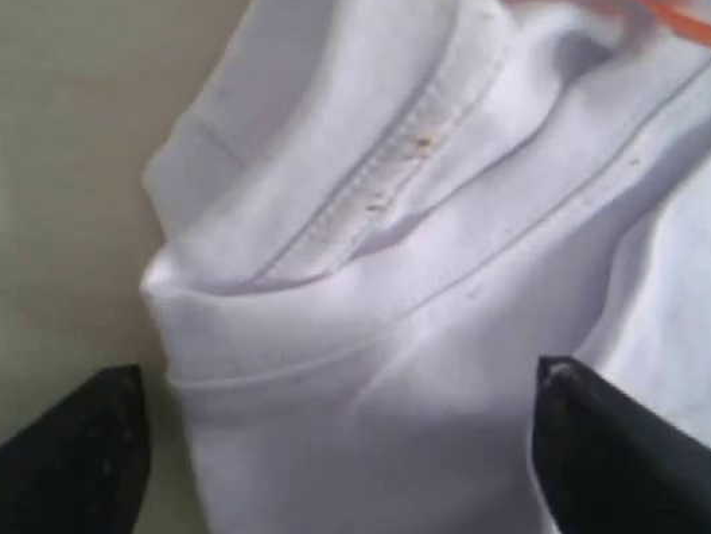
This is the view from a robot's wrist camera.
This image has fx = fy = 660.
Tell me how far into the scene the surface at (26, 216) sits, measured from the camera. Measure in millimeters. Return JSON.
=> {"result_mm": 116}
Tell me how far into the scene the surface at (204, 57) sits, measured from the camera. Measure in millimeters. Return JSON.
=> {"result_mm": 124}
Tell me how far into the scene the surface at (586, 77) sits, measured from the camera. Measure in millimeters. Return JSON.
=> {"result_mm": 136}
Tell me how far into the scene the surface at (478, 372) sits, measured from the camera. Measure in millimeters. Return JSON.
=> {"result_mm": 130}
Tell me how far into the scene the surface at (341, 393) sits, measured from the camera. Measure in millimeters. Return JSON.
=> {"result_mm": 123}
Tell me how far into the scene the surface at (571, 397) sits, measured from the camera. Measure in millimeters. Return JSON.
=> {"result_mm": 104}
